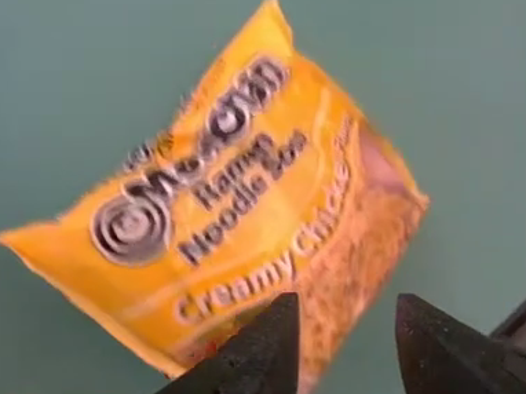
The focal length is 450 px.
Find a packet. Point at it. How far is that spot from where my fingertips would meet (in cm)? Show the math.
Where the fingertips would meet: at (349, 312), depth ≈ 11.0 cm
Packet: at (266, 203), depth ≈ 14.8 cm
Forward = object depth - fingertip depth = 14.8 - 11.0 = 3.8 cm
Right of the fingertips ≈ -2.4 cm
Down from the fingertips ≈ -2.9 cm
Distance = √(forward² + right² + down²) = √(3.8² + (-2.4)² + (-2.9)²) = 5.3 cm
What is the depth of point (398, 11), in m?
0.226
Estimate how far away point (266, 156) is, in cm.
14.9
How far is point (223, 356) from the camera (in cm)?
7.3
